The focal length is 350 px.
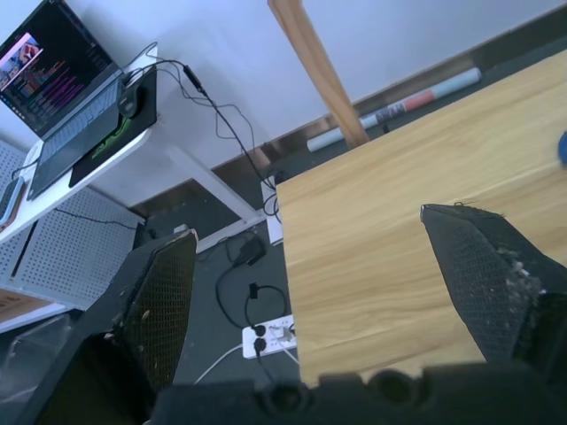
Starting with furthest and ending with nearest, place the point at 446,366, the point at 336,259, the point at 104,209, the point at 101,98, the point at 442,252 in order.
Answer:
the point at 104,209, the point at 101,98, the point at 336,259, the point at 442,252, the point at 446,366

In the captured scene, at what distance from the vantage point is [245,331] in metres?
1.034

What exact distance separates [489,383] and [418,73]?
1.137 metres

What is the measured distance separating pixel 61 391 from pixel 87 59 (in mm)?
1043

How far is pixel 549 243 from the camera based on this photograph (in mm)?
224

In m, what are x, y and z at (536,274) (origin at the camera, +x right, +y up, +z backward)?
(0.046, -0.012, -0.065)

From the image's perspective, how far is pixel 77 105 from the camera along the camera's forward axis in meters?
0.937

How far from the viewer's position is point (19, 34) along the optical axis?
838 millimetres

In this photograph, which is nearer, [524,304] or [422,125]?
[524,304]

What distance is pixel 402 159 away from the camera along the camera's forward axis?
319mm

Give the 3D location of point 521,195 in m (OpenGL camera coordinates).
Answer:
(0.167, 0.012, -0.250)

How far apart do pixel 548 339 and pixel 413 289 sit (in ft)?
0.636

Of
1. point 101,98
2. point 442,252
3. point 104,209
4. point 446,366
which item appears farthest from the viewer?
point 104,209

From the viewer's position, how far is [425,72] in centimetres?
103.4

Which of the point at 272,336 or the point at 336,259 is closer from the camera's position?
the point at 336,259

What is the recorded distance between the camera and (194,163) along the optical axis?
0.925 m

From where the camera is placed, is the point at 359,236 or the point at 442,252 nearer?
the point at 442,252

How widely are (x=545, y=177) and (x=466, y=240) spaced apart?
0.727 ft

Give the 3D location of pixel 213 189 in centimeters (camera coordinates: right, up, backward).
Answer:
(-23.4, 6.9, -104.1)

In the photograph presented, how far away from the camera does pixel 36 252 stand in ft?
3.414

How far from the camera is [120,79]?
86.5cm

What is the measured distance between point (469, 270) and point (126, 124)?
0.847 meters
